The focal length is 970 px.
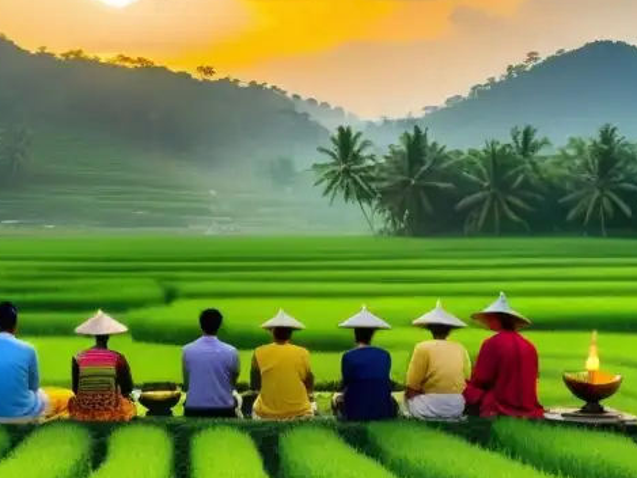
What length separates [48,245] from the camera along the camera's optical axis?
59.7 m

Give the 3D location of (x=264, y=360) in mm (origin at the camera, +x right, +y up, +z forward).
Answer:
(-681, -1500, 11962)

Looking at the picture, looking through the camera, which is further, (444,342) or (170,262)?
(170,262)

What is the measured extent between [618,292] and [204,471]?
27.8 meters

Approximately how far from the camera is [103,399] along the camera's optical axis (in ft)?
38.0

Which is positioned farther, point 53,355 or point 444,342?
point 53,355

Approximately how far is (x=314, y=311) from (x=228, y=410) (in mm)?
15482

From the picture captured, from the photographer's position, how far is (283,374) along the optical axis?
39.4 feet

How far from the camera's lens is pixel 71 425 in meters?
11.3

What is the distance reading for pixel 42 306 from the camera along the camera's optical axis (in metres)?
28.6

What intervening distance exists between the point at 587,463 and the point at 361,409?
10.2 feet

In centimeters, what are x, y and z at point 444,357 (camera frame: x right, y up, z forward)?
(155, -147, 1214)

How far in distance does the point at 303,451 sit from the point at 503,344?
3.25 meters

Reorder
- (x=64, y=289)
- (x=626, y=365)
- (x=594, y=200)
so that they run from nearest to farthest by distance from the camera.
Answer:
(x=626, y=365) < (x=64, y=289) < (x=594, y=200)

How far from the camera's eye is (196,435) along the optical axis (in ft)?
36.9

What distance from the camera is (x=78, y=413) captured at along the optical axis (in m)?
11.8

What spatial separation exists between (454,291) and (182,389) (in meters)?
21.8

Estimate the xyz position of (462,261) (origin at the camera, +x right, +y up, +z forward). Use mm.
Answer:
(6998, -1087, 47866)

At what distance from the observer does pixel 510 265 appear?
45345 mm

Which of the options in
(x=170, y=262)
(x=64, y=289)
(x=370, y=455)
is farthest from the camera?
(x=170, y=262)

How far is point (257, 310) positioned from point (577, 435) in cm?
1707

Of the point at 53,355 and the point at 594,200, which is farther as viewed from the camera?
the point at 594,200

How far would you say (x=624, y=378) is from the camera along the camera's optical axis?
696 inches
